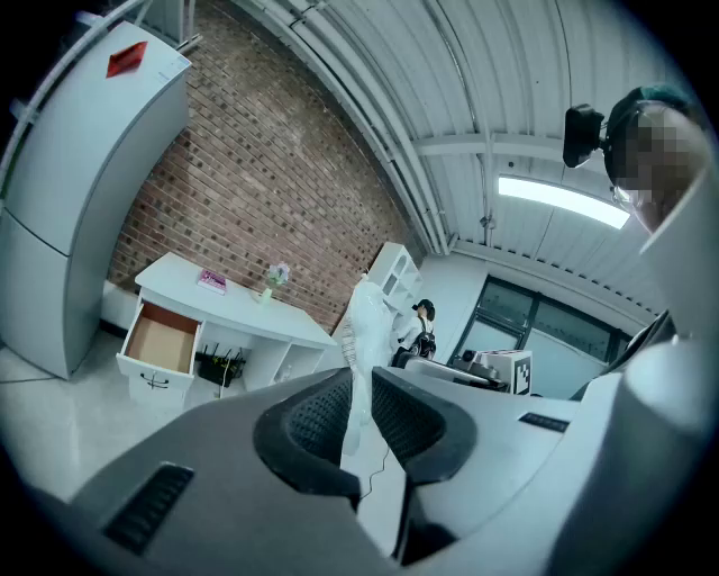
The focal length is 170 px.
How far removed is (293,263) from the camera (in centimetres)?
155.0

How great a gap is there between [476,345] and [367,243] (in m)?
2.615

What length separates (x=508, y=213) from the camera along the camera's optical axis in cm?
186.2

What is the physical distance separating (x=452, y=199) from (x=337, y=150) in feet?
6.104

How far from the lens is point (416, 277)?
2676 mm

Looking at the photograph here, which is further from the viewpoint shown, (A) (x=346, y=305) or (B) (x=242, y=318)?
(A) (x=346, y=305)

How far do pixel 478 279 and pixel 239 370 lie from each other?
369.0 centimetres

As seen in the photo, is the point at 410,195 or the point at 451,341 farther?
the point at 451,341

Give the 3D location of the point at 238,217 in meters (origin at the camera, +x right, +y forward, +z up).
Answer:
(-0.937, 1.084, 0.531)

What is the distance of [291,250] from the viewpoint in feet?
4.892

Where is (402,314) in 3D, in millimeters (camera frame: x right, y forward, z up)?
(687, 2745, -454)

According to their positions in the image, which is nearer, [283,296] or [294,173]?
[294,173]

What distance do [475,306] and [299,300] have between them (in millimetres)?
2923

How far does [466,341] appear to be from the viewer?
273.3cm

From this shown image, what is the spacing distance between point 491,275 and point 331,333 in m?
3.161

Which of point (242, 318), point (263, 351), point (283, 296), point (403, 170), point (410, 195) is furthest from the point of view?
point (410, 195)

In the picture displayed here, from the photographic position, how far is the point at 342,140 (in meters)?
1.408

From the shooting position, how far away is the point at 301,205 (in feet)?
4.619

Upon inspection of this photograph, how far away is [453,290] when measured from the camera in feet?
9.450

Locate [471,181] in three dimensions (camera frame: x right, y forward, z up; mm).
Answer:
(1452, 1804, 1392)

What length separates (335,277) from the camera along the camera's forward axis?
196.5 centimetres

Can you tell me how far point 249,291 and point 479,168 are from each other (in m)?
2.782

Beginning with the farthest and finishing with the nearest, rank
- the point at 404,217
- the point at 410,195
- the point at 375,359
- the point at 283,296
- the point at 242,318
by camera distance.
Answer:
the point at 404,217, the point at 410,195, the point at 283,296, the point at 242,318, the point at 375,359
